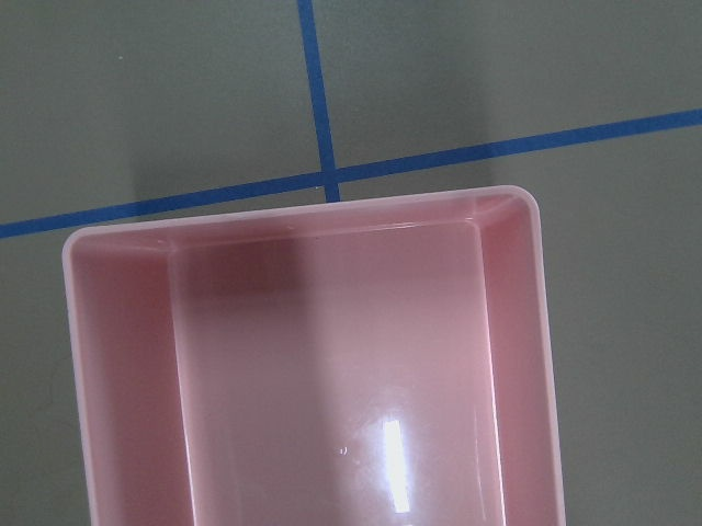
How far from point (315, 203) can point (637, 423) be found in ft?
0.886

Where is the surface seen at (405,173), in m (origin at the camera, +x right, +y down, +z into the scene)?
(0.037, -0.061, 0.353)

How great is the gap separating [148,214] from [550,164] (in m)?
0.286

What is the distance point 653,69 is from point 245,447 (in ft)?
1.260

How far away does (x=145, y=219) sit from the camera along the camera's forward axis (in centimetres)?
37.0

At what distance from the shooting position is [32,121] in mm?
373

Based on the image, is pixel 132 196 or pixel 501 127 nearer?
pixel 501 127

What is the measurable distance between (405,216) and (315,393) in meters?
0.144

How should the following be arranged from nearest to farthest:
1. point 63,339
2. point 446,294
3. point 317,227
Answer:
1. point 317,227
2. point 446,294
3. point 63,339

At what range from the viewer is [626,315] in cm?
34.5

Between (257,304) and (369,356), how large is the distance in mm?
88

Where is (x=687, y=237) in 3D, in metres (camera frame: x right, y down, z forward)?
(0.225, -0.016, 0.340)

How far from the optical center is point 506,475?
1.144ft

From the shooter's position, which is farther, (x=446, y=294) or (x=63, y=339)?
(x=63, y=339)

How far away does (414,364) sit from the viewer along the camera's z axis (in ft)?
1.163

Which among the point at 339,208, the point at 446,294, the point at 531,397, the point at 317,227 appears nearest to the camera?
the point at 339,208

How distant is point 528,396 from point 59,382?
332 mm

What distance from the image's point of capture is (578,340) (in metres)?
0.348

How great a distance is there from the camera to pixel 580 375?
349mm

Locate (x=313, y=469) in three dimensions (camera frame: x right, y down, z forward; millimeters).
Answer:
(-28, 149, 363)

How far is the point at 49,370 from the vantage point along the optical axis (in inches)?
14.97

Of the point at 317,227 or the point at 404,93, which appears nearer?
the point at 317,227

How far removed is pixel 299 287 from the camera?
1.177 feet
